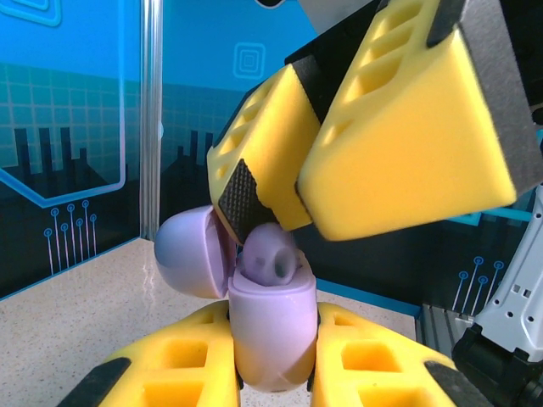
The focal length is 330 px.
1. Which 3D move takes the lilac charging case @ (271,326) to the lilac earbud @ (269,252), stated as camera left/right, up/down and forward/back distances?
Left by 0.1 centimeters, up by 1.4 centimeters, forward by 0.4 centimeters
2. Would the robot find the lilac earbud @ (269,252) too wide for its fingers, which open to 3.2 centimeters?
No
